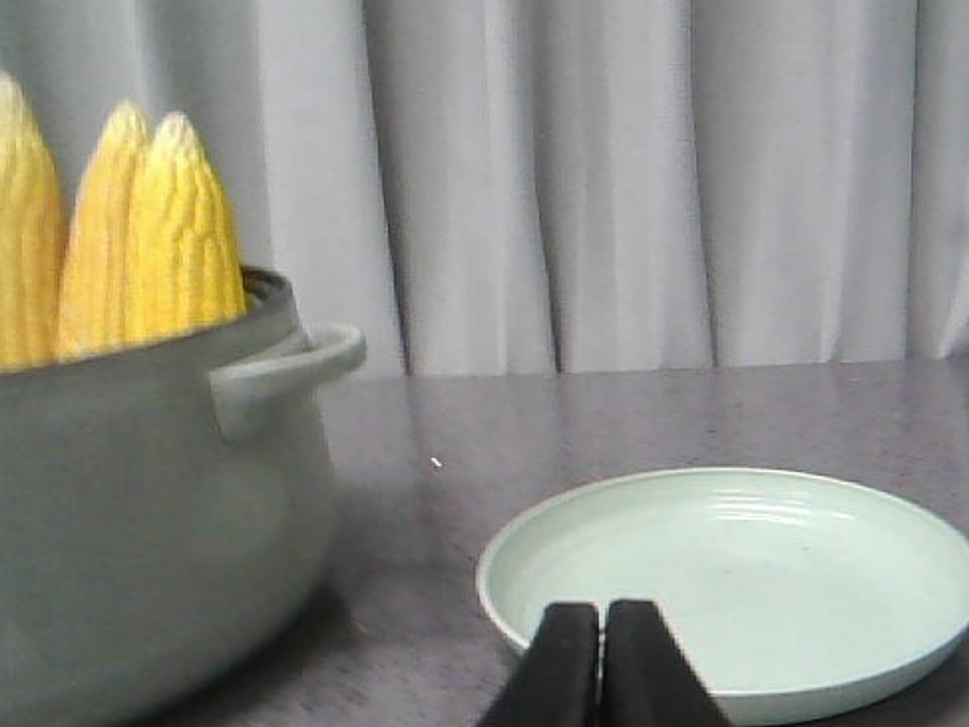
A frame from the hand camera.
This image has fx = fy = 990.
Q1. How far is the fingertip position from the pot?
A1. 26.1 cm.

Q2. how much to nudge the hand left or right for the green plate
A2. 9.0 cm to the right.

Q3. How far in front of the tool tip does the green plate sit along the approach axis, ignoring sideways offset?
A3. 26.1 cm.

